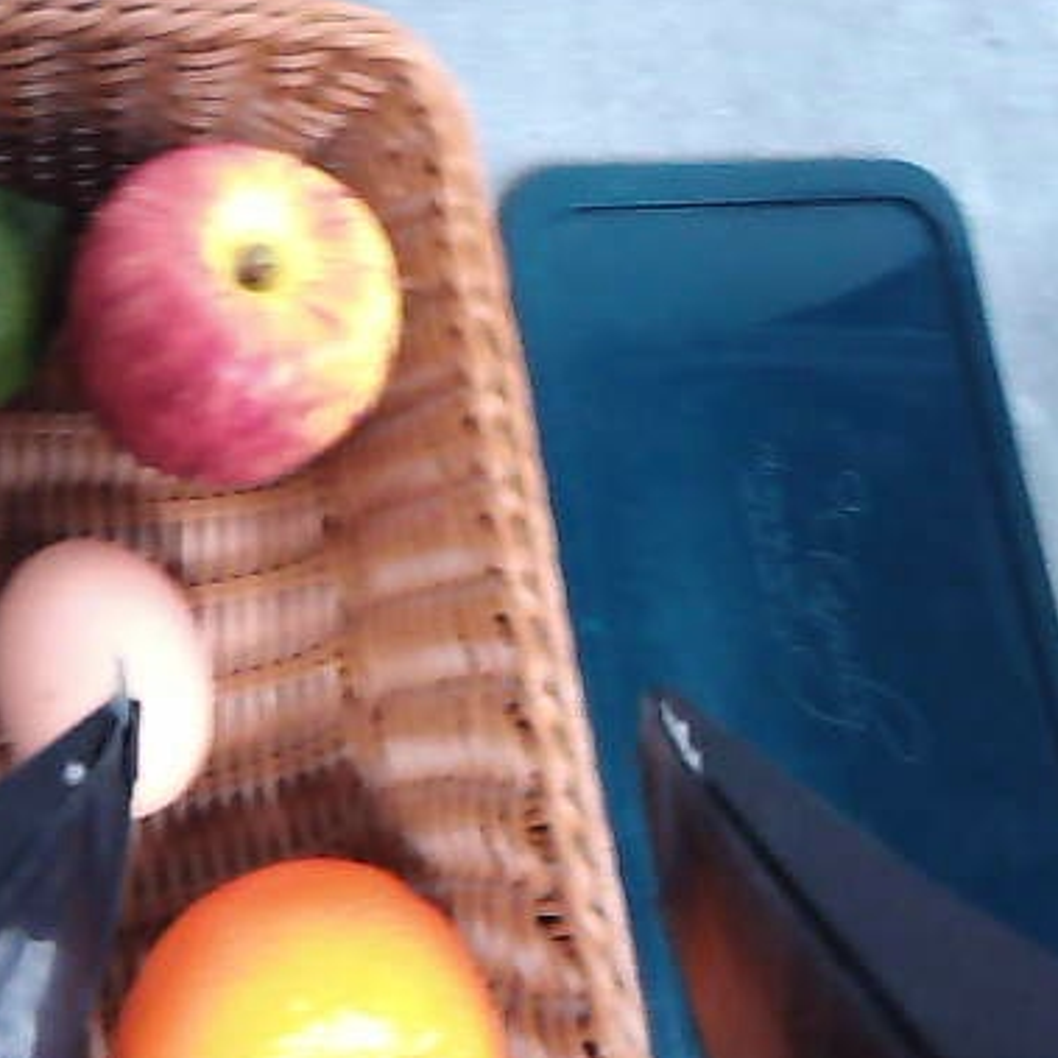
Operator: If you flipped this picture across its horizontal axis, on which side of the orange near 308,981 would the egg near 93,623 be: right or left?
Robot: left
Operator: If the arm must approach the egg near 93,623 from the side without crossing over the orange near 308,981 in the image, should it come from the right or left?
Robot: left
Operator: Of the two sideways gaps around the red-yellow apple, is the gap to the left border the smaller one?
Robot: yes
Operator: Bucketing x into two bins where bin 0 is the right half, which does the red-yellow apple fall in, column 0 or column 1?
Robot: column 1
